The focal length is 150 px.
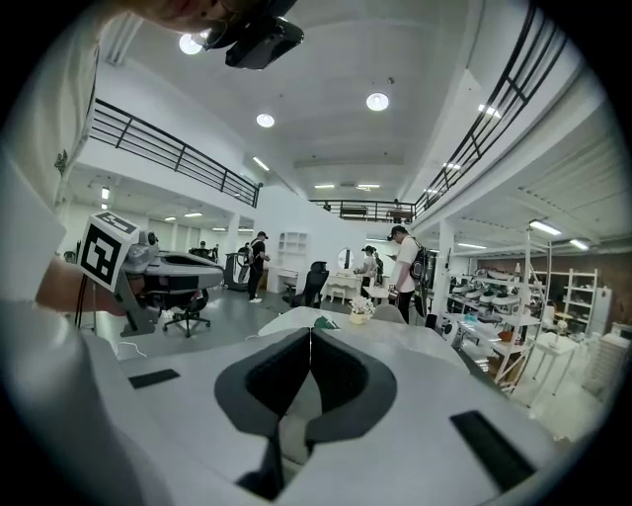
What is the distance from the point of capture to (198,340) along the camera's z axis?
1469 mm

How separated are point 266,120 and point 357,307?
522.6 cm

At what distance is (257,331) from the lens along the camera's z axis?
2.046m

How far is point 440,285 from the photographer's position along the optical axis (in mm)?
2671

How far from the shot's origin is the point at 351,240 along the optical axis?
4337 mm

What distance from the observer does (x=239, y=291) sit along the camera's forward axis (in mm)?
4006

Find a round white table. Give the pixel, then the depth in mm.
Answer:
(380, 329), 970 mm

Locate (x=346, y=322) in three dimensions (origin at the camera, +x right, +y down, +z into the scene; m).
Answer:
(0.250, 0.518, 1.064)

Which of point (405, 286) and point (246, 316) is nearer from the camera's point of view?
point (405, 286)

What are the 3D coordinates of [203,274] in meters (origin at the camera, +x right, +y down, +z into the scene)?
(-0.148, 0.026, 0.173)

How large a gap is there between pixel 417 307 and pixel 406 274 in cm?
43.4

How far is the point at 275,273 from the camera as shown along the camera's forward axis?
4.548 m

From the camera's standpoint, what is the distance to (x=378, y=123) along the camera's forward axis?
388.9 centimetres

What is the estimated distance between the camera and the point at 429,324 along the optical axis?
8.144 ft

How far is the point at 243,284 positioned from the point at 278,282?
106.7cm

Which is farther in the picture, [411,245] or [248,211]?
[248,211]

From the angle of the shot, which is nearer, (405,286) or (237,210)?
(405,286)

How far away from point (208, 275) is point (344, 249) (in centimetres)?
432.1
